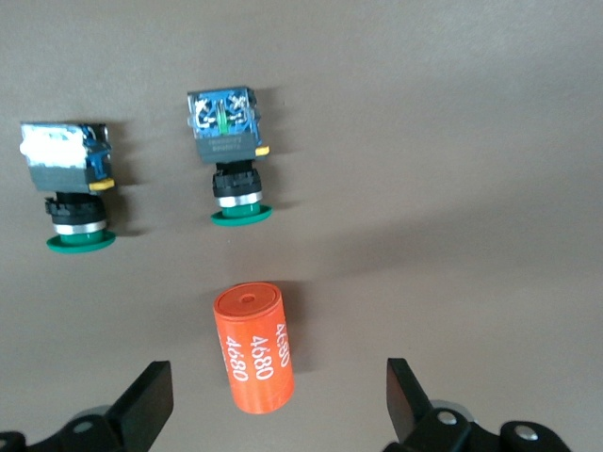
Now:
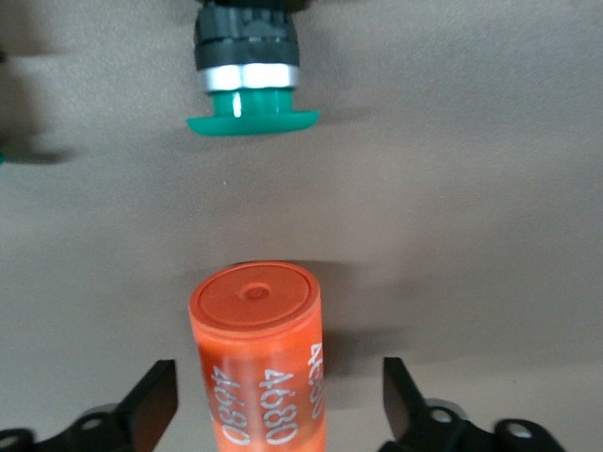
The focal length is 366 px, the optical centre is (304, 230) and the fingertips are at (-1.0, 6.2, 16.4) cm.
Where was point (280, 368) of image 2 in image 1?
[261, 335]
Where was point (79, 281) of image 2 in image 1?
[148, 298]
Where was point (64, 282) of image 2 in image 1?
[139, 299]
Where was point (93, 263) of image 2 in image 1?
[156, 287]
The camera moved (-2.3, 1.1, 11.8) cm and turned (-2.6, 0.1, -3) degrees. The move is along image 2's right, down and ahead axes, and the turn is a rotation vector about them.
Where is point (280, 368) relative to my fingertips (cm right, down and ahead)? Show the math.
In image 1: (261, 335)
Lens distortion: small
Corrected for the turn = (261, 335) rotated by (2.6, -0.1, 3) degrees = (256, 315)
Disparity in y = 315 - 368 = -53 px
Pixels from centre = 315 - 230 = 85 px
Depth = (focal length × move down - pixels from centre × move ahead) / disparity = (366 × 1.1 - 85 × 11.8) / (-53) = (402.6 - 1003) / (-53) = -600.4 / (-53) = 11.3 cm
Right of the camera = (x - centre x) × depth / focal length = (280 - 304) × 11.3 / 366 = -0.7 cm
Down from the camera = (y - centre y) × depth / focal length = (368 - 230) × 11.3 / 366 = 4.3 cm
Offset = (right, down, depth) - fingertips = (-0.7, 4.3, 11.3) - (-1.0, 6.2, 16.4) = (0.3, -1.9, -5.1) cm
Between the fingers? no
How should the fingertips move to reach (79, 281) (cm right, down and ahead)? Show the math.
In image 1: (148, 298)
Lens distortion: small
Corrected for the turn = (148, 298) rotated by (2.6, -0.1, 3) degrees = (145, 273)
Disparity in x = 145 - 79 = 66 px
Pixels from centre = 145 - 304 = -159 px
Depth = (focal length × move right - pixels from centre × move ahead) / disparity = (366 × (-2.3) - (-159) × 11.8) / 66 = (-841.8 - (-1876.2)) / 66 = 1034.4 / 66 = 15.7 cm
Right of the camera = (x - centre x) × depth / focal length = (79 - 304) × 15.7 / 366 = -9.7 cm
Down from the camera = (y - centre y) × depth / focal length = (281 - 230) × 15.7 / 366 = 2.2 cm
Offset = (right, down, depth) - fingertips = (-9.7, 2.2, 15.7) - (-1.0, 6.2, 16.4) = (-8.7, -4.0, -0.7) cm
Between the fingers? no
